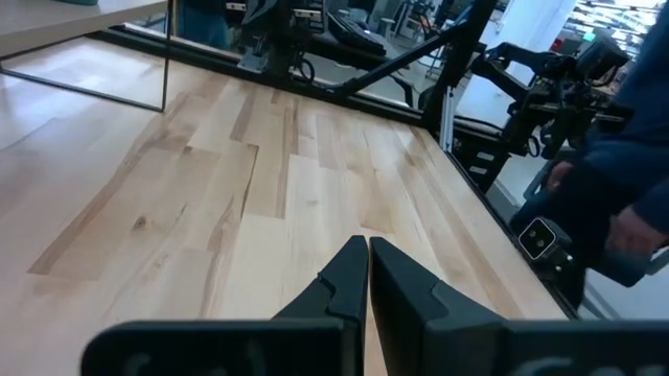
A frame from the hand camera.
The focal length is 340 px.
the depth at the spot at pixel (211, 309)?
The spot at pixel (211, 309) sits about 250 millimetres away.
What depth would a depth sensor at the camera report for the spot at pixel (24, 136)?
That's 341 millimetres.
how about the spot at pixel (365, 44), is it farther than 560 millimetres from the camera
yep
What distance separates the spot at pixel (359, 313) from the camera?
It's about 61 millimetres away.
